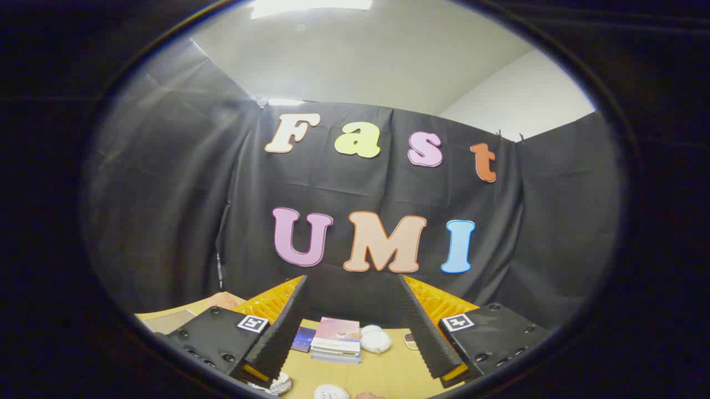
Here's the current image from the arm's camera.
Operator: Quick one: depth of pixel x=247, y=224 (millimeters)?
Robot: Pixel x=247, y=224 sits about 799 mm away.
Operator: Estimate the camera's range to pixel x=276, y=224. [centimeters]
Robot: It's 79.9 cm away.
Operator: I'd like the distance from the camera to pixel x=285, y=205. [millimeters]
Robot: Its depth is about 808 mm.
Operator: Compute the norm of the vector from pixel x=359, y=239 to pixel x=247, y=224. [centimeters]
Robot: ~57.6 cm
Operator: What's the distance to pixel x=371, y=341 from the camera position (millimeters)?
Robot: Somewhere near 446 mm.
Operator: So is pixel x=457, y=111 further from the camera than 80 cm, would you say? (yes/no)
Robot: Yes
